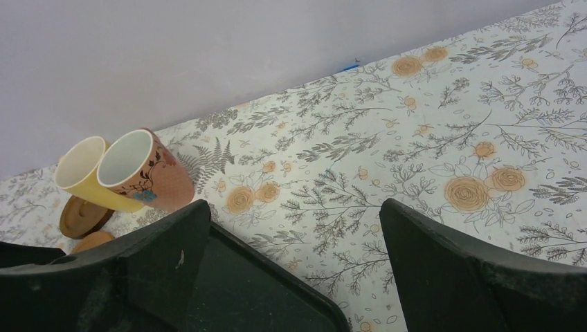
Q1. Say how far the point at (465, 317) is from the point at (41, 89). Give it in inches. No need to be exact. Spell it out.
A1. Twenty-three inches.

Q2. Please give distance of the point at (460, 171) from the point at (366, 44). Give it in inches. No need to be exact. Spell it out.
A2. Nine inches.

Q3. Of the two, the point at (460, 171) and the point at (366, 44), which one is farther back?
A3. The point at (366, 44).

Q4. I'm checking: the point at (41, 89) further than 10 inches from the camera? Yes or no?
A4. Yes.

